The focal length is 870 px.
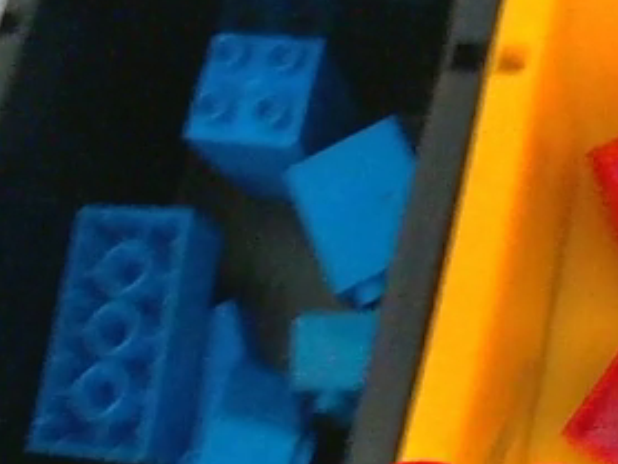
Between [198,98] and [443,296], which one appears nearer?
[443,296]

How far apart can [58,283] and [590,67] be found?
145 mm

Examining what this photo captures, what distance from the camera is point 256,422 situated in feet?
0.660

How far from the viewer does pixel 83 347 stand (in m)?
0.234

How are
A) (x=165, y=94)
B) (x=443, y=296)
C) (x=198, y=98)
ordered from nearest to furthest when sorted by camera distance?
(x=443, y=296)
(x=198, y=98)
(x=165, y=94)

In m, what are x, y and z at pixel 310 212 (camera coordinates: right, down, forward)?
(0.001, -0.005, 0.230)

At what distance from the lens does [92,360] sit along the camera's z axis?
0.765 feet

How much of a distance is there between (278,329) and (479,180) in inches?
4.09

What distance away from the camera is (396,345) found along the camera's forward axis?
6.39 inches

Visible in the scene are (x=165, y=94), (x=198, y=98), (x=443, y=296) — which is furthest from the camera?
(x=165, y=94)

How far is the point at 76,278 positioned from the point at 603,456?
0.465 feet

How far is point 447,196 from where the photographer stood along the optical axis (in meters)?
0.170

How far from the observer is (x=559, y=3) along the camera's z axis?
17.9 centimetres

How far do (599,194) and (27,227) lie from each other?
0.483 feet

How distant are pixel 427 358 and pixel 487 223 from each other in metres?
0.029

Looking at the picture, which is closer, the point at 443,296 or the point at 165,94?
the point at 443,296

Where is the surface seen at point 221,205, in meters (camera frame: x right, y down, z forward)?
(-0.026, -0.008, 0.277)

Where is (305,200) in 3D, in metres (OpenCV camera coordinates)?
(0.000, -0.008, 0.231)

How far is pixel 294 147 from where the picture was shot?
0.760 ft

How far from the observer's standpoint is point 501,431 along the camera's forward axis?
0.182 meters

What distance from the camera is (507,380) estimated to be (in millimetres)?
179

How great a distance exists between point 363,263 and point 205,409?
58 mm
